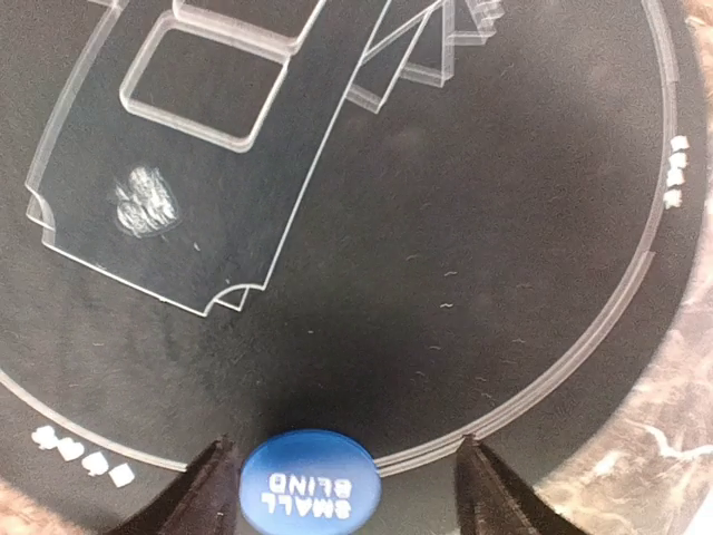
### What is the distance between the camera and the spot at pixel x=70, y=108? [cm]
Maybe 9.2 centimetres.

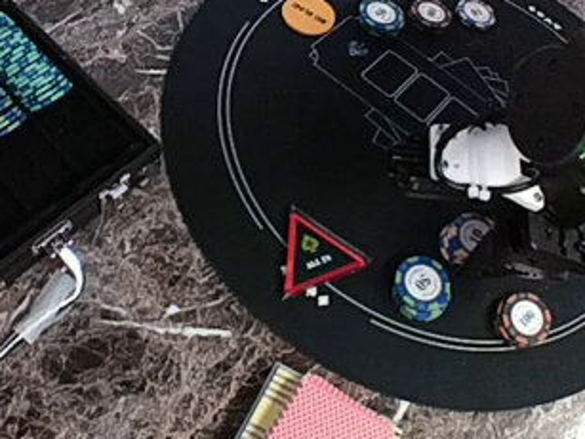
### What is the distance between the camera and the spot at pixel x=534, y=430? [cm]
Maybe 42.5 centimetres.

